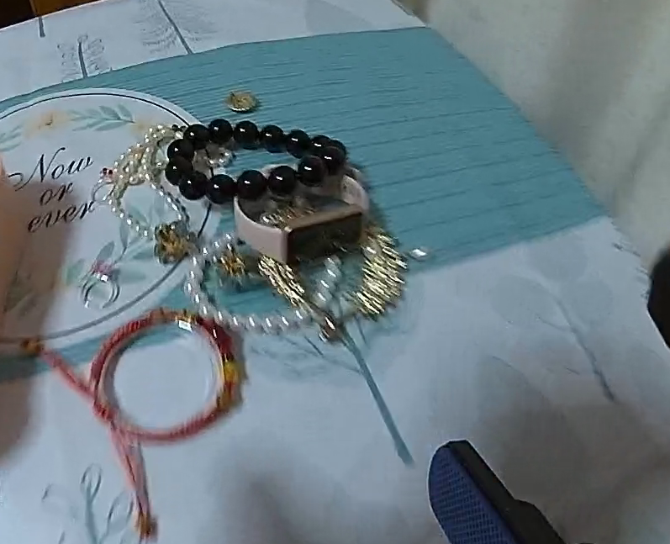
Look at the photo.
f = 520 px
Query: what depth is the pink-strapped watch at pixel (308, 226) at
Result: 232 mm.
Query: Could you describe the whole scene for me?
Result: Several pieces of jewellery, including black beads, white pearl-like strands and gold-coloured pieces, are gathered on a table around a watch with a pale pink strap. A red braided cord bracelet lies nearer the camera, and a ring sits to the left on a printed design with words on it. A dark blue and black object pokes into view at the bottom right.
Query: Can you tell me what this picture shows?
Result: It shows a small pile of jewellery and a pale-strapped watch on a patterned table, with a red cord bracelet lying beside it.
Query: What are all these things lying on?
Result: A table with a white and teal patterned cover
